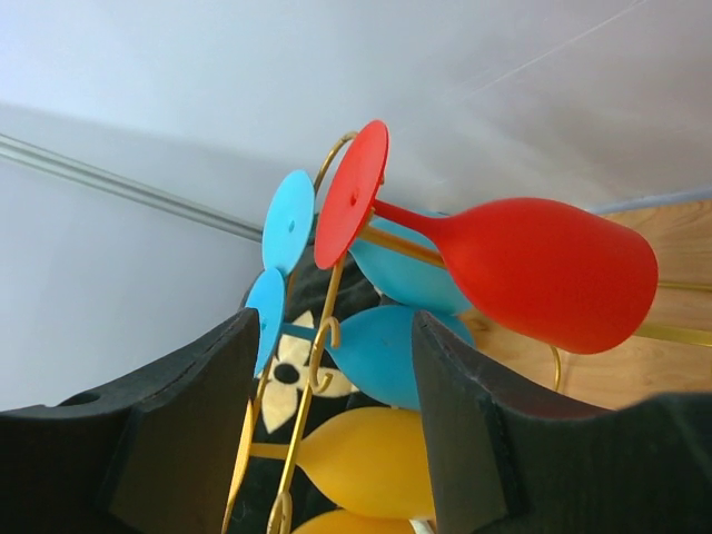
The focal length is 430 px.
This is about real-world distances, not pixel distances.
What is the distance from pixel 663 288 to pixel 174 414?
44.9 centimetres

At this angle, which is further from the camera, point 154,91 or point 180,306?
point 180,306

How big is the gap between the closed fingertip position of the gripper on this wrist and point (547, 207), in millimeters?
144

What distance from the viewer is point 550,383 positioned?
46.2 cm

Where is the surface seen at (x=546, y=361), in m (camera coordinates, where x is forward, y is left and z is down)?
(0.474, -0.214, 0.106)

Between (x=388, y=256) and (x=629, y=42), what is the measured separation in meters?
0.197

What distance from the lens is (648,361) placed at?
0.388 metres

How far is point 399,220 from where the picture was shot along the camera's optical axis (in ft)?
0.718

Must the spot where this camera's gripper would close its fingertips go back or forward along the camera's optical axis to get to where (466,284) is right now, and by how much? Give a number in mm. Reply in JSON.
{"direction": "forward", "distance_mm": 82}

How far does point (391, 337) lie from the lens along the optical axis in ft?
1.021

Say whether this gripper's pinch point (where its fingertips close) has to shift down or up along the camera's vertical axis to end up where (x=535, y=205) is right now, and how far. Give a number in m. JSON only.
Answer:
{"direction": "up", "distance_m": 0.051}

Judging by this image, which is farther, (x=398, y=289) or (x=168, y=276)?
(x=168, y=276)

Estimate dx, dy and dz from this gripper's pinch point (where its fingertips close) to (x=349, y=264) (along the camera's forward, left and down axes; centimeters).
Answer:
(41.3, -0.3, -2.0)

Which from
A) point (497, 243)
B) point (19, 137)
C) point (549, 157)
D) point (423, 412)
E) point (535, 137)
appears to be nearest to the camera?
point (423, 412)

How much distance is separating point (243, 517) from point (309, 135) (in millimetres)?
480

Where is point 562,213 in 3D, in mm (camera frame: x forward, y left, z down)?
(226, -110, -27)

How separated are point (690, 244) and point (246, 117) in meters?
0.446

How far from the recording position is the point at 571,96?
1.011 ft

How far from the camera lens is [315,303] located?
21.68 inches

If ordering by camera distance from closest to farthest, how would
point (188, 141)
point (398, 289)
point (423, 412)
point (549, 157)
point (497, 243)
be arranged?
point (423, 412)
point (497, 243)
point (398, 289)
point (549, 157)
point (188, 141)

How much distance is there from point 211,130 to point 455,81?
310 mm

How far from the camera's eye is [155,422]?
0.071 meters

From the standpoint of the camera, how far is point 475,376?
0.291 ft

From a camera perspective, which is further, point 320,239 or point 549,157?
point 549,157

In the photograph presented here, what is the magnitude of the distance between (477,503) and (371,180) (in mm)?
145

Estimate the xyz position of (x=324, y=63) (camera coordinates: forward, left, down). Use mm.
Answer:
(341, 23, -159)

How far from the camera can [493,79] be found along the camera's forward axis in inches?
12.25
